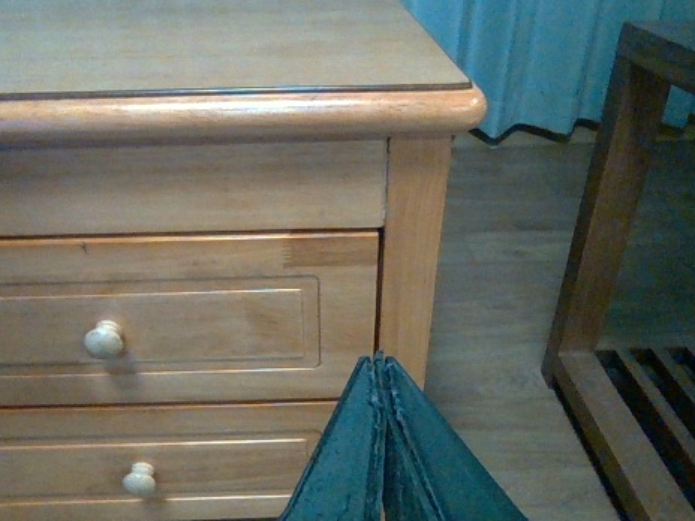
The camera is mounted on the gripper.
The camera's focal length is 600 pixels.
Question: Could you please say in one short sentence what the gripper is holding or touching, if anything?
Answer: The gripper doesn't appear to be holding or touching anything.

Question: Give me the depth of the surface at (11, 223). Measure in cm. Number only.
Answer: 35.2

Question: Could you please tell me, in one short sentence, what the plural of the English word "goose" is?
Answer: The plural of "goose" is "geese".

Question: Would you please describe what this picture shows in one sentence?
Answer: The picture shows a light wooden cabinet with round-knobbed drawers on a wood-look floor, with a dark slatted wooden piece of furniture to the right, blue pleated fabric behind, and dark teal gripper fingers at the bottom.

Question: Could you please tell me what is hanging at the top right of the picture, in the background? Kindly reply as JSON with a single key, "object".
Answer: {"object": "blue curtain"}

